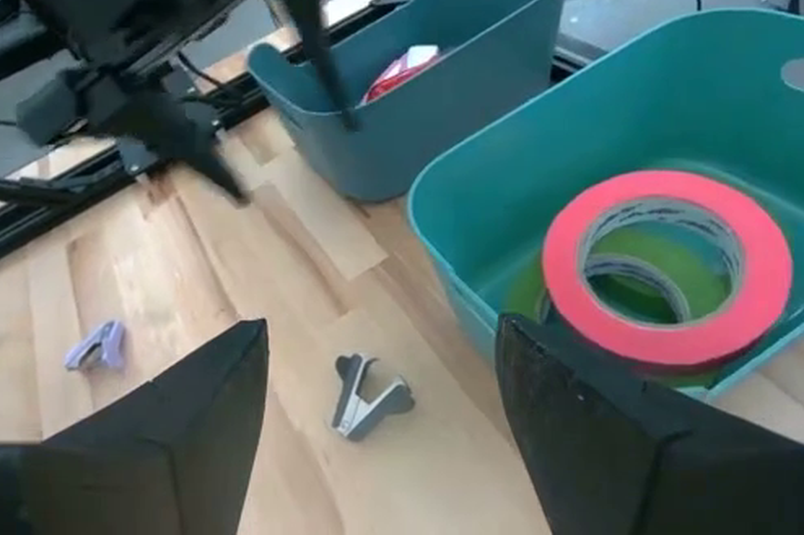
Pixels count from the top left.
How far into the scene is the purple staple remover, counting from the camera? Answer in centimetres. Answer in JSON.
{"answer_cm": 45.6}

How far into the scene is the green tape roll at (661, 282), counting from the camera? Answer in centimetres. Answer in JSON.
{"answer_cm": 30.9}

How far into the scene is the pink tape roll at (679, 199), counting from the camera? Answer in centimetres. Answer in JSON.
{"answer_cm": 30.4}

